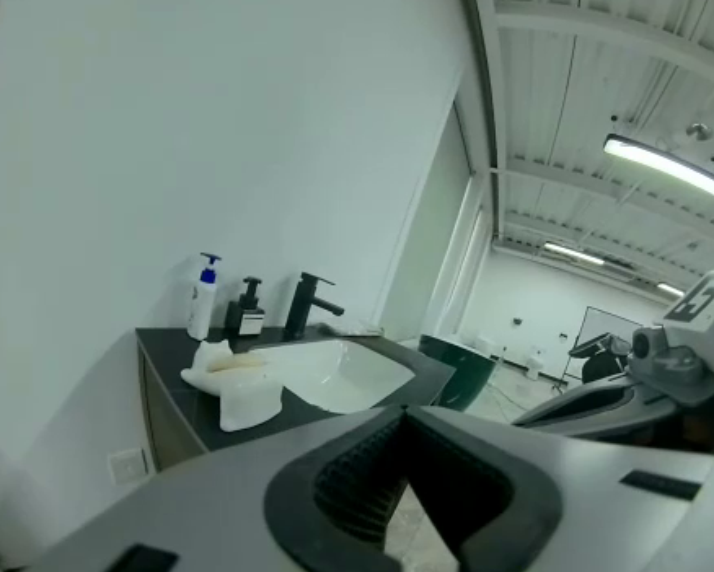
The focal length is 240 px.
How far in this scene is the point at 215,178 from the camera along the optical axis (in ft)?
1.55

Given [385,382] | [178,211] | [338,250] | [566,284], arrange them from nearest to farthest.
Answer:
1. [178,211]
2. [385,382]
3. [338,250]
4. [566,284]

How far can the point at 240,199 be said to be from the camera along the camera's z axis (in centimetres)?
53.3

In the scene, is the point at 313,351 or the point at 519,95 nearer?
the point at 313,351

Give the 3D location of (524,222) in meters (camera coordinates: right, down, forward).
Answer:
(2.587, -1.023, 3.244)

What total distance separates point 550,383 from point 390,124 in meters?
4.35

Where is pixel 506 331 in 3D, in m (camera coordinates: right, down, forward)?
(2.405, 0.758, 3.506)

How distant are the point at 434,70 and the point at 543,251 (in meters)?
3.67

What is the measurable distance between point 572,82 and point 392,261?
206.6 cm

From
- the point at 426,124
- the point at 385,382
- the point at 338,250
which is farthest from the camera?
the point at 426,124

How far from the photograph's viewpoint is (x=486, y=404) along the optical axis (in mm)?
2258

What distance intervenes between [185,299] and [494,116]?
100.25 inches

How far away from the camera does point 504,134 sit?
1.88 meters

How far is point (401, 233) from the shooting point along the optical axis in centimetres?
115.3

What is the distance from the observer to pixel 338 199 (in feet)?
2.52

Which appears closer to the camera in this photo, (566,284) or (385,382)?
(385,382)

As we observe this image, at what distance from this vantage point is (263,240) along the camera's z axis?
2.012ft

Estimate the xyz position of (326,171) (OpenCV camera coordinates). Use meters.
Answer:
(-0.095, -0.336, 0.697)

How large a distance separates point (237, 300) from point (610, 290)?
4.98m

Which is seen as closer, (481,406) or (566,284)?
(481,406)

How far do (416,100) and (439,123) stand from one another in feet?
0.92

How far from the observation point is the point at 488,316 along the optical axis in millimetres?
3646

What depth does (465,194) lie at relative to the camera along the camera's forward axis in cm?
232.5
